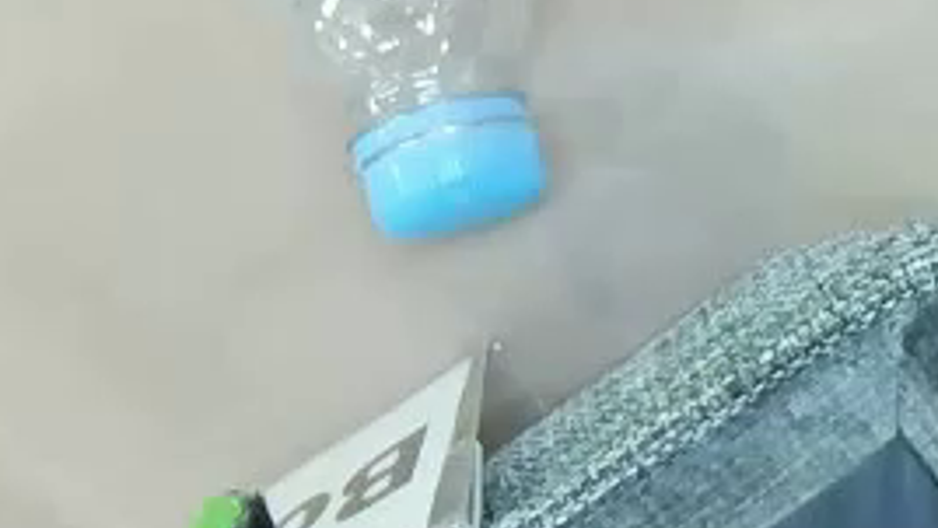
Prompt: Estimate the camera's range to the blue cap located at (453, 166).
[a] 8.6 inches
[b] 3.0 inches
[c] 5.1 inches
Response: [a] 8.6 inches

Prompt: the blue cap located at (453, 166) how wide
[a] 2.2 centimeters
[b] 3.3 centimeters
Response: [a] 2.2 centimeters

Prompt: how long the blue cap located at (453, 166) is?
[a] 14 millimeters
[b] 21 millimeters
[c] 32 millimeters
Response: [c] 32 millimeters

